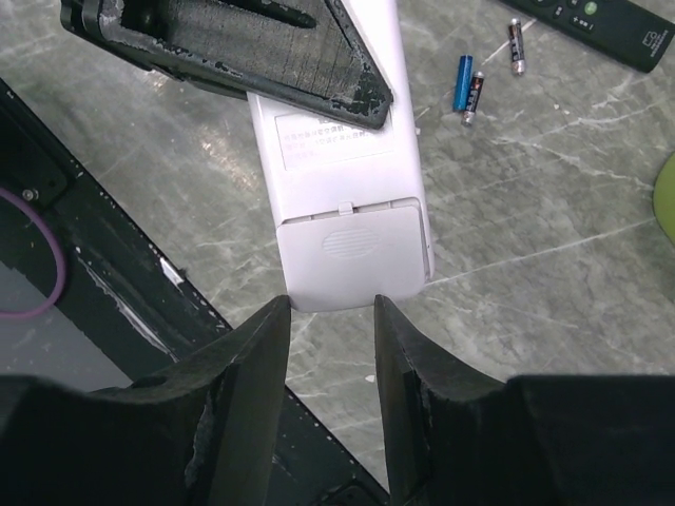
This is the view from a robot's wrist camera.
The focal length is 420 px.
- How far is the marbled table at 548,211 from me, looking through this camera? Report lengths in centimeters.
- 37.6 centimeters.
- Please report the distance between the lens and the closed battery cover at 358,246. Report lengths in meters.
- 0.144 meters.
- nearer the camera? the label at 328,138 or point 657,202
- The label at 328,138.
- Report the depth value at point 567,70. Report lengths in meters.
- 0.348 meters.
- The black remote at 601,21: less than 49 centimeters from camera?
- Yep.
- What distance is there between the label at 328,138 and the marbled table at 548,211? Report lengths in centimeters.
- 30.6 centimeters.
